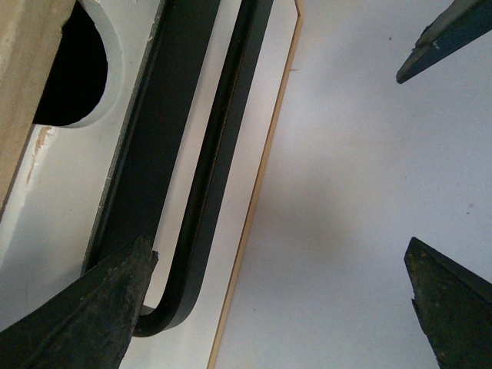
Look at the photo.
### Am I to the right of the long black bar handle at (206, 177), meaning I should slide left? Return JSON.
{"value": true}

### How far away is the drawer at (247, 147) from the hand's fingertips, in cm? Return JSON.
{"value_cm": 14.9}

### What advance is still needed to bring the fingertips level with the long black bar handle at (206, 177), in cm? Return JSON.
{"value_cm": 1.6}

